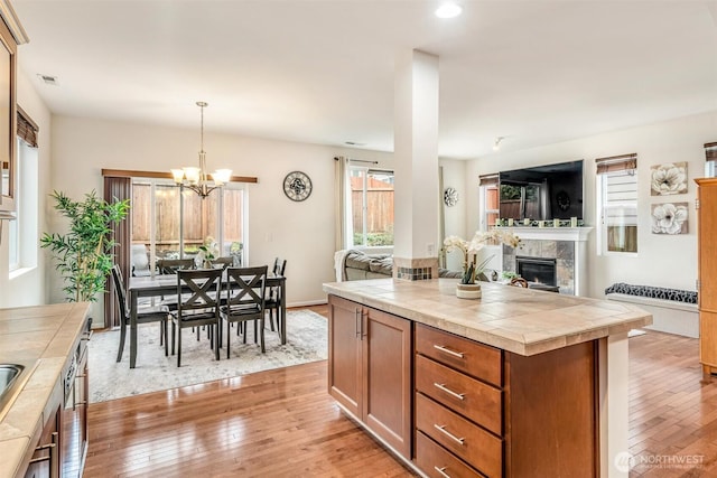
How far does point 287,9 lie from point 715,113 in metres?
5.32

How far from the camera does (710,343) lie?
11.2 ft

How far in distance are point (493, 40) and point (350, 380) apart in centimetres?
268

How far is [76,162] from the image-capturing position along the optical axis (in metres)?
5.07

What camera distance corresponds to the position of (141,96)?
4.23m

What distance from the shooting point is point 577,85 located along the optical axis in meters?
3.95

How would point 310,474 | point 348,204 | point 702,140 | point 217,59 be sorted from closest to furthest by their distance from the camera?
point 310,474 → point 217,59 → point 702,140 → point 348,204

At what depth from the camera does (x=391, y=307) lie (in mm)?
2129

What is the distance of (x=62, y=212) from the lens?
192 inches

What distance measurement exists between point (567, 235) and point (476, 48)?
4200mm

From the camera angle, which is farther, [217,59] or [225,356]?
[225,356]

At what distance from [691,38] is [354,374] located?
3.49m

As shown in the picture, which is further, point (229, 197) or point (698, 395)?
point (229, 197)

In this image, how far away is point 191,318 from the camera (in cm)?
379

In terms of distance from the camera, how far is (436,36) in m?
2.89

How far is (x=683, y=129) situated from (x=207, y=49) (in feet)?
18.9

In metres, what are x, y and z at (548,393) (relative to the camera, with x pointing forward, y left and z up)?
(1.63, -0.79, -0.64)

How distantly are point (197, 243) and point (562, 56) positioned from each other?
5092 millimetres

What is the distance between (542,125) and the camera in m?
5.54

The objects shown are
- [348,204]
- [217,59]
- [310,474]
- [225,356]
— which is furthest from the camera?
[348,204]

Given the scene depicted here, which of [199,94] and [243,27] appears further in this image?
[199,94]

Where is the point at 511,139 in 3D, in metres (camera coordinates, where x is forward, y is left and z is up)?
(6.39, -2.48, 1.62)

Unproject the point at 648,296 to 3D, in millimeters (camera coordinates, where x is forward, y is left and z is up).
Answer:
(5078, -3734, -737)
